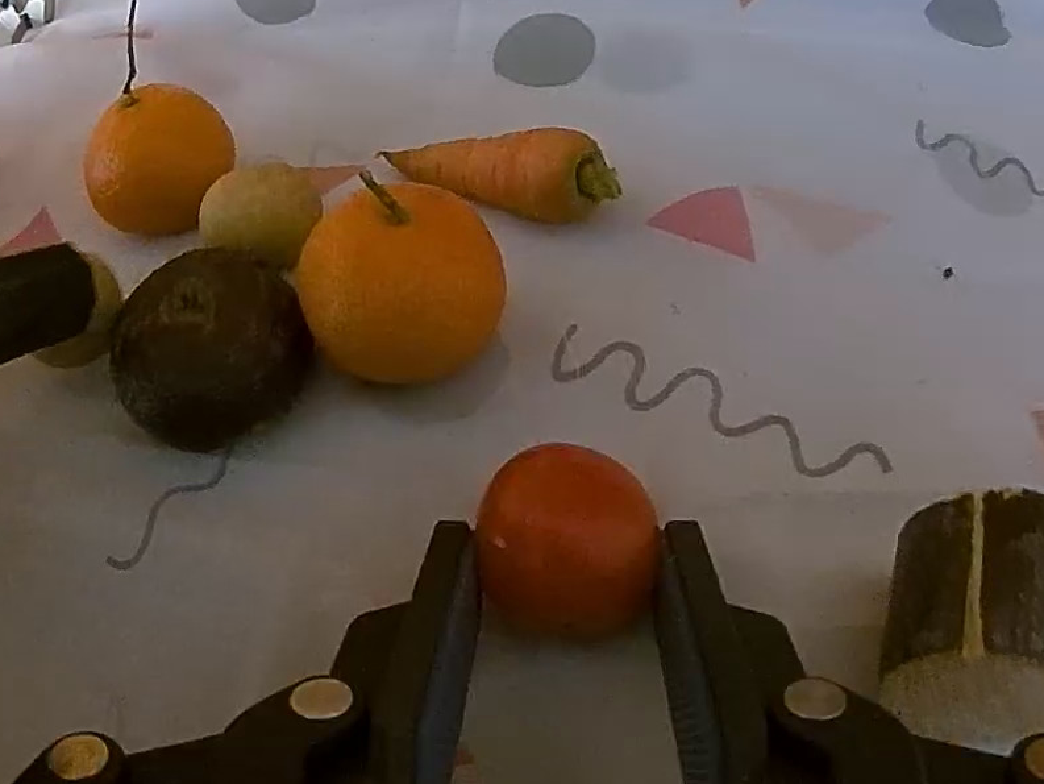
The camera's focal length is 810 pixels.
Operator: If the photo were cut vertically halfway between the avocado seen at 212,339 and the red tomato seen at 570,540, would the red tomato seen at 570,540 be on the right or left piece?
Robot: right
Operator: To shift the view from the avocado toward the carrot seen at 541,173, should the camera pan right or left?
Robot: right
Operator: If the carrot were perfectly sharp in this shot, would any blur on the red tomato seen at 570,540 come from it being behind the focus or in front of the focus?
Robot: in front of the focus
Operator: Suppose a cable pulls the carrot and the red tomato seen at 570,540 toward the lens at the same speed. Does the red tomato seen at 570,540 arrive first?
Robot: yes
